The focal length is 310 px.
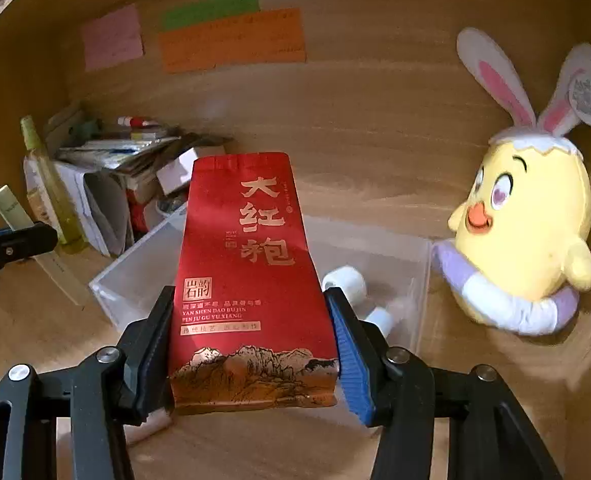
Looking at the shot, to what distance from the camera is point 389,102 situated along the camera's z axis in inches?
12.18

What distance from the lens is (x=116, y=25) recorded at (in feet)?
1.09

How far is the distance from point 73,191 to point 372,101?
0.39m

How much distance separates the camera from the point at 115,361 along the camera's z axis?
6.9 cm

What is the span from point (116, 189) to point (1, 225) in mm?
271

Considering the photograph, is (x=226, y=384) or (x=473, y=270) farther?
(x=473, y=270)

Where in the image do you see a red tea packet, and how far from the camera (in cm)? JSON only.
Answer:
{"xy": [243, 266], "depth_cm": 11.6}

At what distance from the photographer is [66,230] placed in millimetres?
375

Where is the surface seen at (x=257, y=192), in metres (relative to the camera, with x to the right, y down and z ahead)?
(-0.018, -0.023, 0.149)

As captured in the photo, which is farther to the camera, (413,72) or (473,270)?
(413,72)

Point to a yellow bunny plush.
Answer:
[525, 230]

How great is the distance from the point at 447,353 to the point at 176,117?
1.471ft

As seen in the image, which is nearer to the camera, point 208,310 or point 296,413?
point 208,310

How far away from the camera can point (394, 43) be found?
0.879 feet

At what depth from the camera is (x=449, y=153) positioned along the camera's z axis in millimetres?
317

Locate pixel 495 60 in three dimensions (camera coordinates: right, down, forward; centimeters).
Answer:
(19.6, -15.9, 21.4)

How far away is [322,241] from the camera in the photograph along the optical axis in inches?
12.14

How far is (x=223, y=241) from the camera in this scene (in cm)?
12.5

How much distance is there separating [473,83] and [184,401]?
13.97 inches
